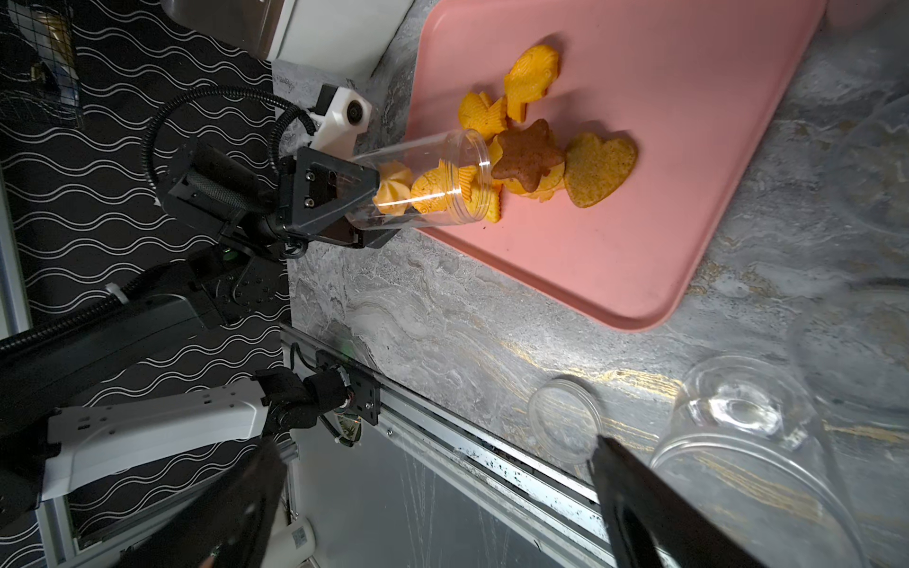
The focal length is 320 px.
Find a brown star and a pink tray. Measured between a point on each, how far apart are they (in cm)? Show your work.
Brown star: pixel (531, 152), depth ≈ 24.0 cm
Pink tray: pixel (677, 72), depth ≈ 20.8 cm
Gap in the image plane ≈ 9.5 cm
Depth gap = 24.0 − 20.8 = 3.2 cm
Distance = √(gap in the image plane² + depth gap²) = √(9.5² + 3.2²) = 10.0 cm
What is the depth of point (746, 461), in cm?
20.8
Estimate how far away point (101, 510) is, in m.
0.563
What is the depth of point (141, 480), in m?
0.599
